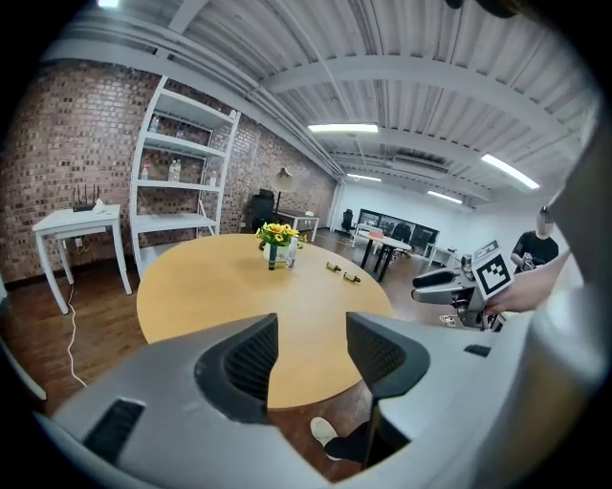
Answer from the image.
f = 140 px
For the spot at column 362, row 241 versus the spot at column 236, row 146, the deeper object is the spot at column 362, row 241.
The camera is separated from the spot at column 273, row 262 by 1.9 feet.
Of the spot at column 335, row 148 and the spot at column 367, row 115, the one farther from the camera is the spot at column 335, row 148.
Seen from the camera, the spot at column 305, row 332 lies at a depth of 1.1 feet.
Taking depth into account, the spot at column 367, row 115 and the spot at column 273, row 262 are 10.4 feet apart.
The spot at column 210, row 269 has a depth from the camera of 1.5 feet.
